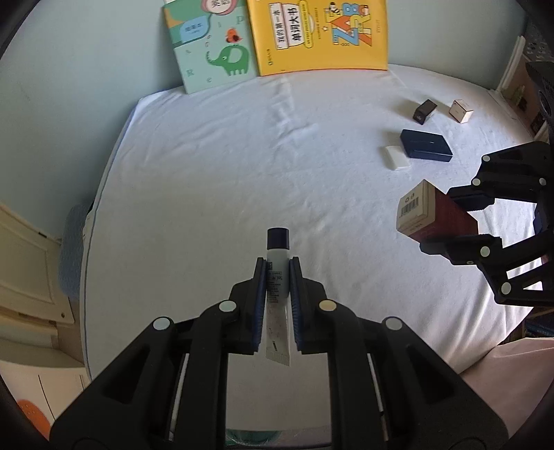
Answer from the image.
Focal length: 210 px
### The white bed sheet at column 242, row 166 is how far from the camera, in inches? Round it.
Along the camera's viewing axis, the white bed sheet at column 242, row 166 is 11 in out.

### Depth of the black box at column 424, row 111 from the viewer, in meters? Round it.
Measured from the camera, the black box at column 424, row 111 is 0.28 m away.

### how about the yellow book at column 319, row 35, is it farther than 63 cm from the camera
No.

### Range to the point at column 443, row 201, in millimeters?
Measured from the camera, the point at column 443, row 201 is 101 mm away.

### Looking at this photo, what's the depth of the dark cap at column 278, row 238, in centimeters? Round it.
The dark cap at column 278, row 238 appears at a camera distance of 12 cm.

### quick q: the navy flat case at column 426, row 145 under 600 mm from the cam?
Yes.

